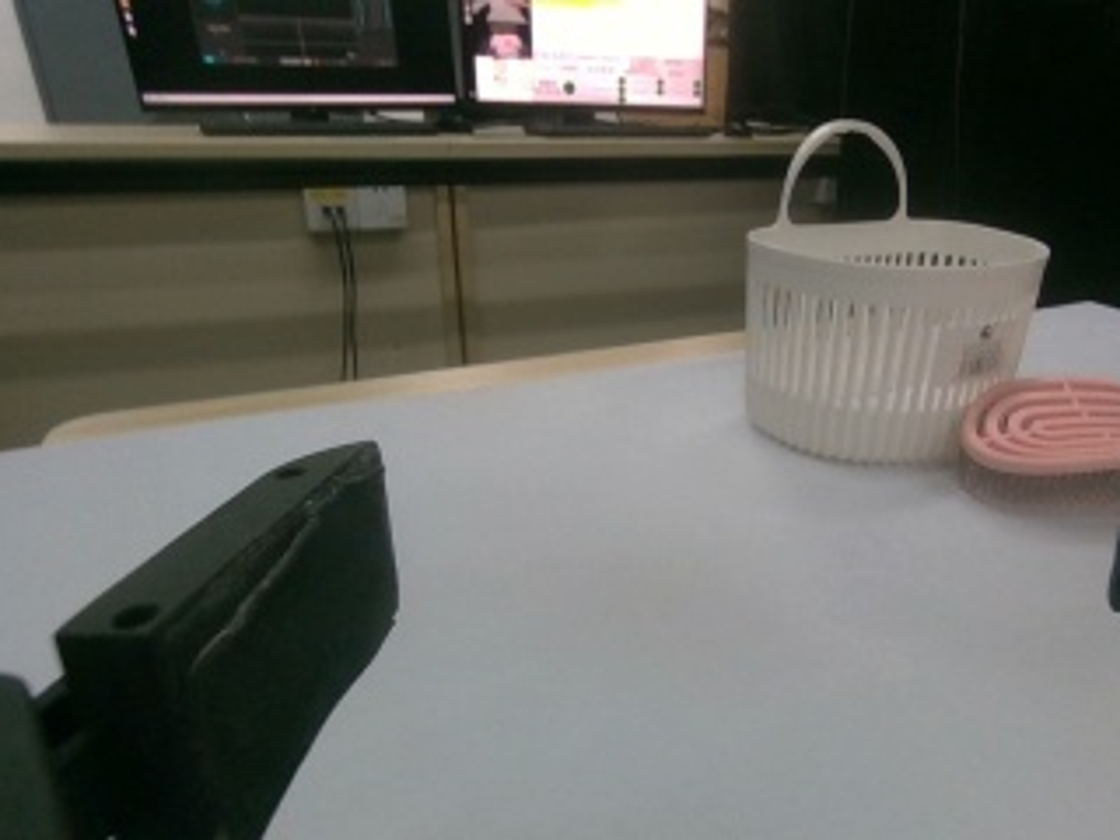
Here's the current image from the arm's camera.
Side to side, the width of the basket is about 5.5 inches.
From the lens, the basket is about 13.6 inches away.
